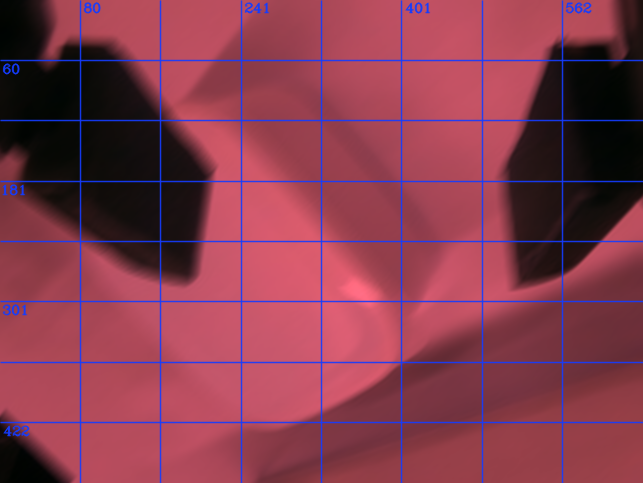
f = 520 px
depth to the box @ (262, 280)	19.6 centimetres
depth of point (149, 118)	9.4 centimetres
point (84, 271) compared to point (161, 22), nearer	point (161, 22)
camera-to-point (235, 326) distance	21.4 centimetres
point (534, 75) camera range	17.9 centimetres
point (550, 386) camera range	23.5 centimetres
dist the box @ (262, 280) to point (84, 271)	20.9 centimetres
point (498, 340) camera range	23.8 centimetres
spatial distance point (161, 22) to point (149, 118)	17.4 centimetres
